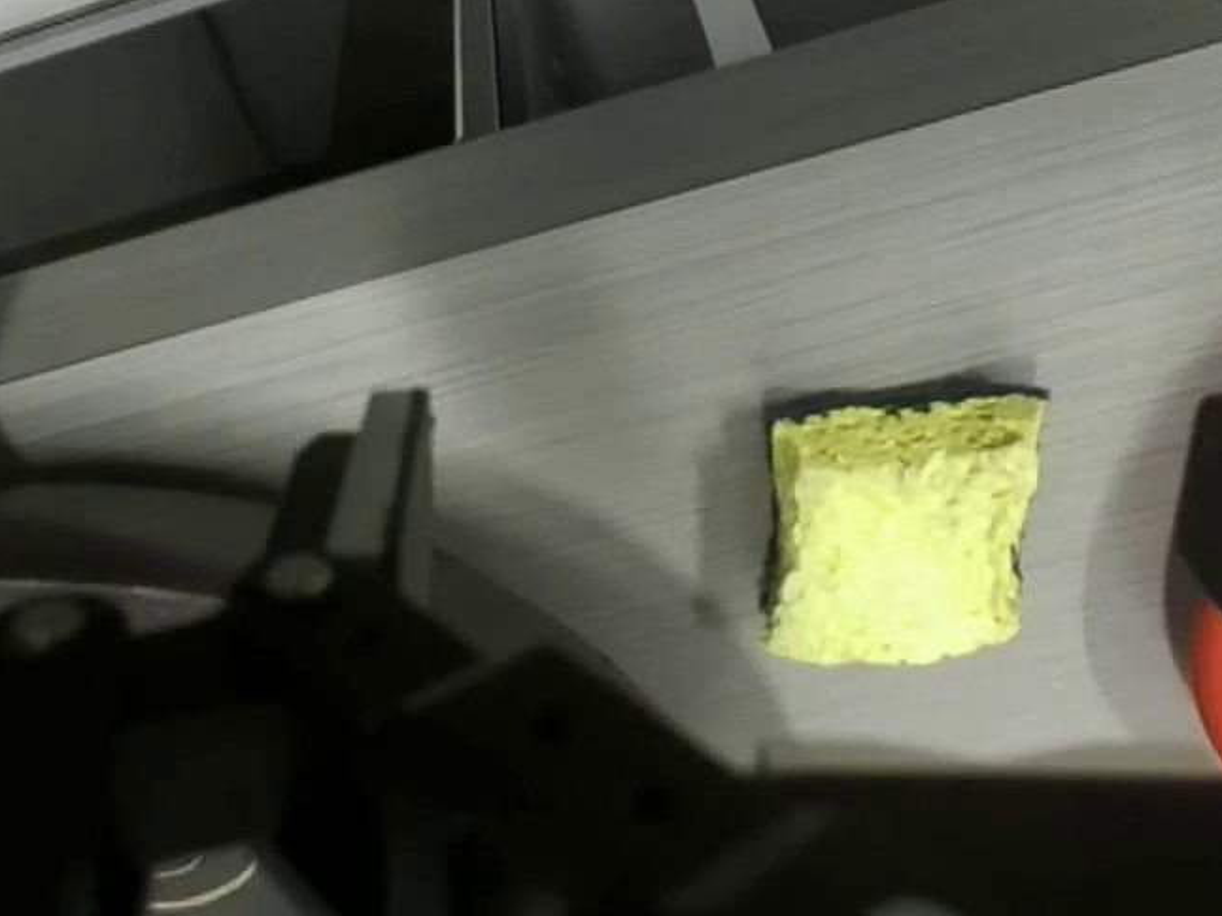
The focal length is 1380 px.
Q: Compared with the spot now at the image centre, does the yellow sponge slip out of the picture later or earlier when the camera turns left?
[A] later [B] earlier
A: B
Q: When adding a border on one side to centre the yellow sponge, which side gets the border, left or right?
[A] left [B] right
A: B
